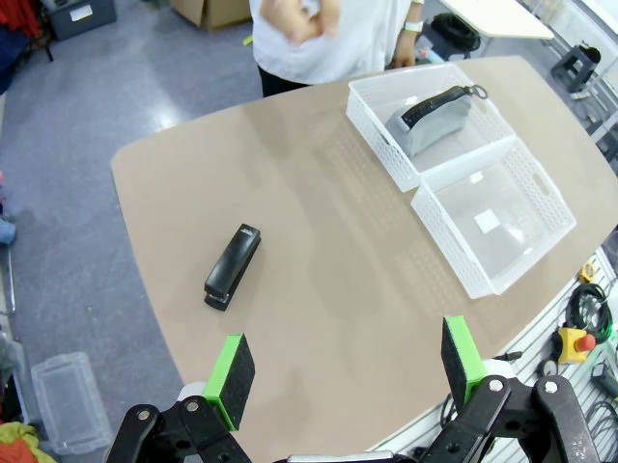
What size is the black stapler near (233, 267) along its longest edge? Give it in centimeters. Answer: 11.9 centimeters
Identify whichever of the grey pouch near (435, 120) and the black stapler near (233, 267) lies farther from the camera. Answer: the grey pouch
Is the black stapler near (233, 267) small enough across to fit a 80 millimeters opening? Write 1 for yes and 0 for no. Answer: 1
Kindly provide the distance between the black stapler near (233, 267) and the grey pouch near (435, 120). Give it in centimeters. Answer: 44.7 centimeters
